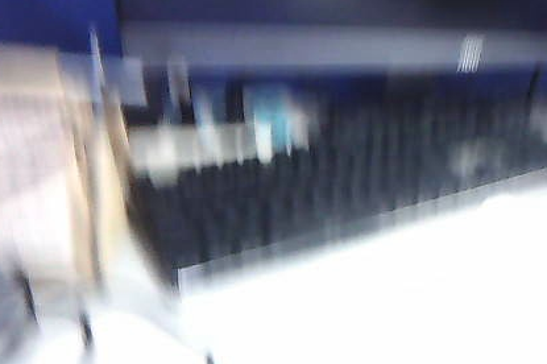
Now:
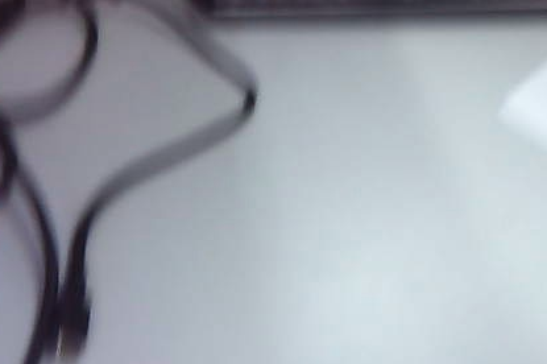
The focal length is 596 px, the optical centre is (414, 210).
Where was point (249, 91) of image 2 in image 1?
[208, 354]
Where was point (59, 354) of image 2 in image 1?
out of view
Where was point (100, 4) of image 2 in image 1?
[91, 303]
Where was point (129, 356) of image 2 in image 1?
out of view
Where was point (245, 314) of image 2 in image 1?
out of view
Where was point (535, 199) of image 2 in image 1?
out of view
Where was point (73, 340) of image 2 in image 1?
out of view
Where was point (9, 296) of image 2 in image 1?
out of view
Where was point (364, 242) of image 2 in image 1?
out of view
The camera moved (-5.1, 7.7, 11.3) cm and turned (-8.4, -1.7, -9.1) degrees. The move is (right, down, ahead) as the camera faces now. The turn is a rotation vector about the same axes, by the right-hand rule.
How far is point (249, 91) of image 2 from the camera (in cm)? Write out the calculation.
Same point in image 1: (208, 354)
Lens distortion: small
Without the rotation = (208, 354) rotated by (8.4, 1.7, 9.1) degrees = (219, 232)
Parallax in y = 232 − 91 = 141 px
Pixels from centre = 232 − 210 = 22 px
Depth = (focal length × move down − pixels from centre × move ahead) / parallax = (596 × 7.7 − 22 × 11.3) / 141 = (4589.2 − 248.6) / 141 = 4340.6 / 141 = 30.8 cm
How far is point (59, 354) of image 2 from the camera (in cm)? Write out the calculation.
Same point in image 1: out of view, so can't triangulate
Estimated depth ≈ 19.1 cm
